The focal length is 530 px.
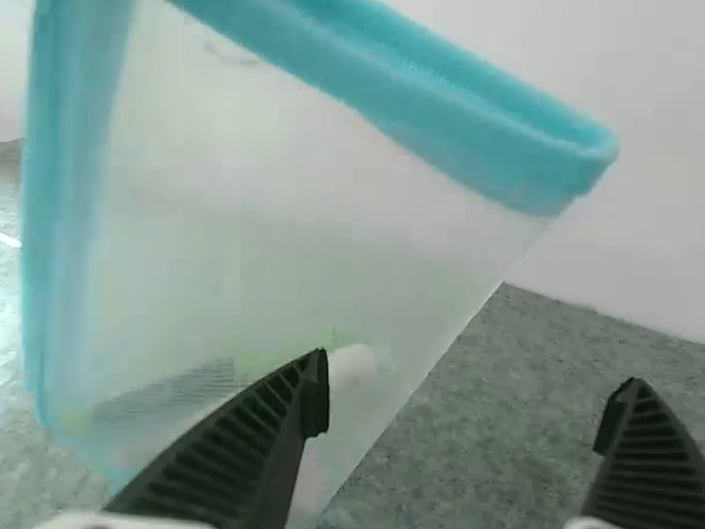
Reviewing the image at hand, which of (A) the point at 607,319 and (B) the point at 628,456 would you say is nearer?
(B) the point at 628,456

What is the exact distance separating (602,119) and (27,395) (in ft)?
1.414

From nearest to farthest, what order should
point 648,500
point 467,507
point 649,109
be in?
point 648,500, point 467,507, point 649,109

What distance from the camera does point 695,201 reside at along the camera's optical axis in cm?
37.7

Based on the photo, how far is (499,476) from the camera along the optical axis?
12.03 inches

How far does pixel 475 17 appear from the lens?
37.9cm

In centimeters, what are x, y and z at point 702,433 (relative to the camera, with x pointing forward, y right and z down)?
(33.3, 22.2, 10.7)

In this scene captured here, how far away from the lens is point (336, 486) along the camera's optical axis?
313mm

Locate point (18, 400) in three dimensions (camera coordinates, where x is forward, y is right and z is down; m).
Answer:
(0.342, -0.212, 0.086)

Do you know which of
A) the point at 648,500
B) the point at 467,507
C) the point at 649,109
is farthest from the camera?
the point at 649,109

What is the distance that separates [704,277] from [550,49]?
209mm

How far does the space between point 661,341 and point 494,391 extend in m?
0.148

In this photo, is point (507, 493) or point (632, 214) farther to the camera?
point (632, 214)

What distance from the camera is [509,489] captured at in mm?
300

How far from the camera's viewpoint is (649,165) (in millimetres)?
378

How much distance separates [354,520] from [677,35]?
353mm

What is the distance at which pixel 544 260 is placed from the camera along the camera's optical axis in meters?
0.447

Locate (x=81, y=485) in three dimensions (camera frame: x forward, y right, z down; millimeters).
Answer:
(298, -150, 122)

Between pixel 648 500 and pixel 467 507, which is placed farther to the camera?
pixel 467 507

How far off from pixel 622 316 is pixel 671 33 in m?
0.214

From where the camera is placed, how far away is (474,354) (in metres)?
0.378

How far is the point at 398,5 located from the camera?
39.6 centimetres

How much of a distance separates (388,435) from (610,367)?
0.171 meters
